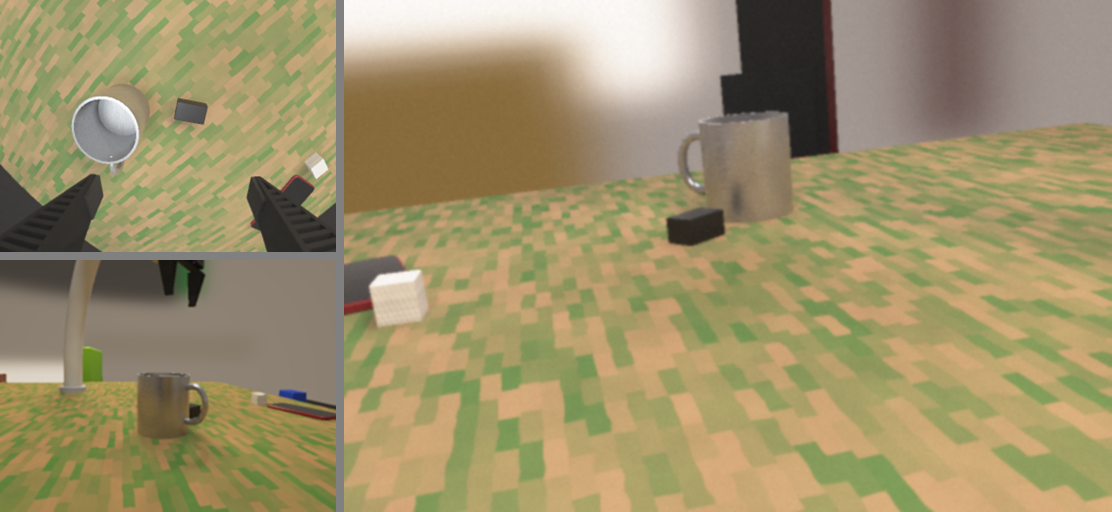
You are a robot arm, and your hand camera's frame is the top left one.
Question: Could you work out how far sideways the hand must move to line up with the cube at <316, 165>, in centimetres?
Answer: Close to 25.1 centimetres to the right.

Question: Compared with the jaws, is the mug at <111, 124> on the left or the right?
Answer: I'd say left.

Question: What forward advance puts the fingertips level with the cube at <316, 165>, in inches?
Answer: The cube at <316, 165>: 7.7 inches.

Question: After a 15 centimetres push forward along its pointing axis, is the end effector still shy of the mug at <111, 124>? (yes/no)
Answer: yes

